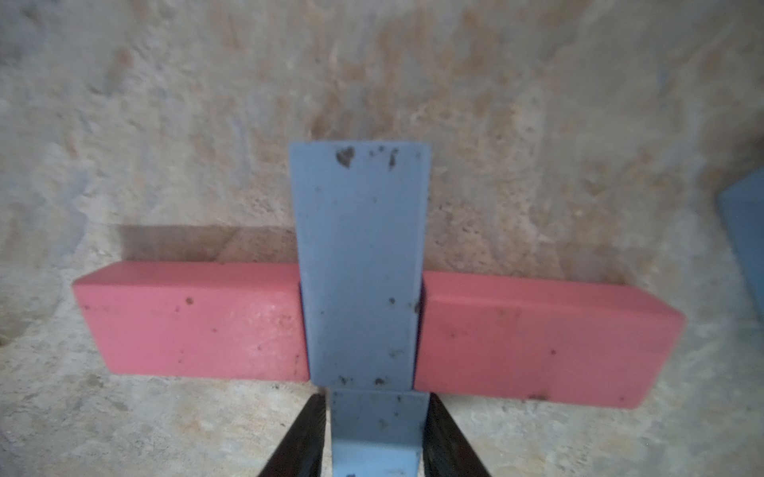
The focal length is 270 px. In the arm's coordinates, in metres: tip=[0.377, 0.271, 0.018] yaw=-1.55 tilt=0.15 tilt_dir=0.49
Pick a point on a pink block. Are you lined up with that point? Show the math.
Pink block: at (521, 338)
Where the gripper would land: (372, 404)
Error right in the picture ≈ 0.038 m
Error up in the picture ≈ 0.038 m
Picture right, in the arm's axes = (cos(yaw), sin(yaw)) = (cos(-1.55), sin(-1.55)) = (0.021, -1.000)
Picture up, in the arm's axes = (-sin(yaw), cos(yaw)) = (1.000, 0.021)
Move = error right · picture right + error up · picture up = 0.038 · (0.021, -1.000) + 0.038 · (1.000, 0.021) = (0.039, -0.037) m
Target = tip + move = (0.377, 0.271) + (0.039, -0.037) = (0.416, 0.234) m
Distance to move = √(0.039² + (-0.037)²) = 0.054 m
Lined up (within 0.02 m)? 0.054 ≥ 0.02, so no
